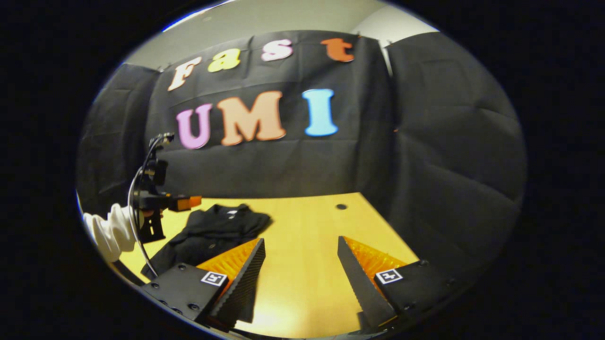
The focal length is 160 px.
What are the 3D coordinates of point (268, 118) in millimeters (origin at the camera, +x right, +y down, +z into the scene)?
(-168, -430, 806)

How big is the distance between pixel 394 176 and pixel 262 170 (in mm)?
907

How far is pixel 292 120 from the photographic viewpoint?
818 mm

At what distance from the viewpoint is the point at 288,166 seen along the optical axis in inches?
35.46

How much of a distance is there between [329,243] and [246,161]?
0.666 metres

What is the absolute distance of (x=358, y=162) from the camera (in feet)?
3.022

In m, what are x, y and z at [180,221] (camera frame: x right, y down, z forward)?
(-0.602, 0.213, 0.608)

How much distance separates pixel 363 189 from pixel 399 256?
63.6 centimetres

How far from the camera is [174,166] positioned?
820mm

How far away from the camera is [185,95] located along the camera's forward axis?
70.3cm

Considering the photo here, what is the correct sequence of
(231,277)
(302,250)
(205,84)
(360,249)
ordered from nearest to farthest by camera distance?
(231,277), (360,249), (302,250), (205,84)

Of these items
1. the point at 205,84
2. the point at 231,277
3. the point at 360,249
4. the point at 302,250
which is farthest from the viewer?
the point at 205,84

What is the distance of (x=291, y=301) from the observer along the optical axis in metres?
0.285

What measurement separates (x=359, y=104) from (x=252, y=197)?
927mm

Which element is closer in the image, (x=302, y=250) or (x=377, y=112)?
(x=302, y=250)

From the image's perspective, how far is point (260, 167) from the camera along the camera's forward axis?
2.901 feet

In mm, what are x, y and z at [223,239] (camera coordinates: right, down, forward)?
(-272, 226, 492)

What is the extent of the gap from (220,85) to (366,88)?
3.024 feet

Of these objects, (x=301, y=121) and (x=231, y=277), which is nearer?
(x=231, y=277)

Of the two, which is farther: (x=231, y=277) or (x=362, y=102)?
(x=362, y=102)

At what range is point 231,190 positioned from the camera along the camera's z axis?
90.7 cm

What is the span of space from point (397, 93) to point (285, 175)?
1014mm

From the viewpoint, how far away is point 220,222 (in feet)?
1.909
